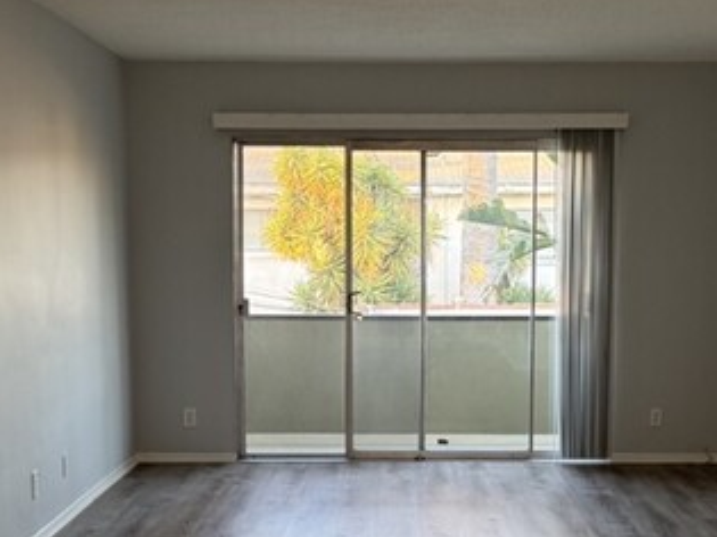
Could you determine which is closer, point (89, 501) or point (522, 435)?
point (89, 501)

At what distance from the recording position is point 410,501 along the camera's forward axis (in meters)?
6.29

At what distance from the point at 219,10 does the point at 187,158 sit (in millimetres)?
1898

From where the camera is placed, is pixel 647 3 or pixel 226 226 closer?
pixel 647 3

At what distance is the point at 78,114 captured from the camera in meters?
6.37

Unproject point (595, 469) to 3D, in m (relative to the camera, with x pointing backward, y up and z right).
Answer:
(-7.17, -1.26, 1.48)

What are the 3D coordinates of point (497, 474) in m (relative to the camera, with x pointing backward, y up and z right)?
(-7.04, -1.26, 0.85)

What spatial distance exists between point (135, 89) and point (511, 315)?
2.74 metres

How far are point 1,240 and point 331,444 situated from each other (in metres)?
3.15

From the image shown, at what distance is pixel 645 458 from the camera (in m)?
7.44

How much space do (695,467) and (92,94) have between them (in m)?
4.26

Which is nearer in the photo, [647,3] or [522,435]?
[647,3]

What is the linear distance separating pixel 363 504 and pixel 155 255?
226 centimetres

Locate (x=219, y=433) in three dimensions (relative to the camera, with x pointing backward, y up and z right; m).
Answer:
(-7.50, -1.07, -0.89)

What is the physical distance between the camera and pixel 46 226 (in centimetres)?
573

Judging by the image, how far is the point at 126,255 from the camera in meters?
7.38

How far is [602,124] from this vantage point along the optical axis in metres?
7.28

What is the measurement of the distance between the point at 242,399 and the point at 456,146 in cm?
211

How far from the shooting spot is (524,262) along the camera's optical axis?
7497 mm

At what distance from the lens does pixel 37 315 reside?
219 inches

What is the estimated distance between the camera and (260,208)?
7.53 m
